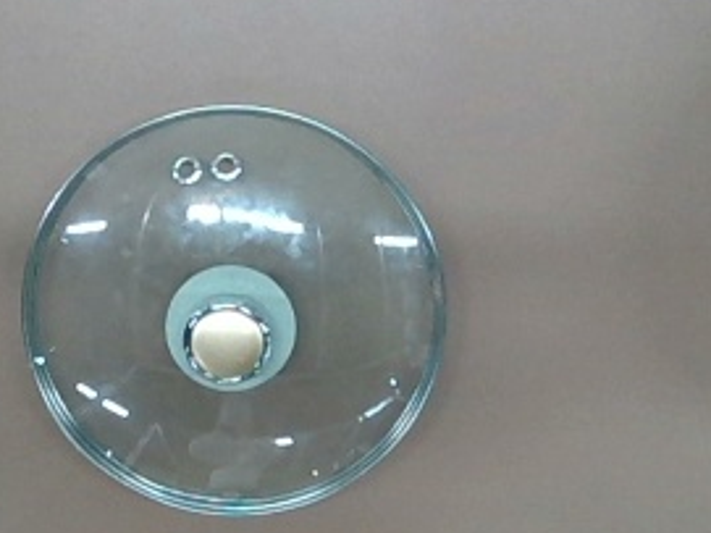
lid position in the image:
(x=237, y=311)
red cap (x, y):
Not in this picture
the surface at (x=240, y=434) distance from viewpoint (mm):
602
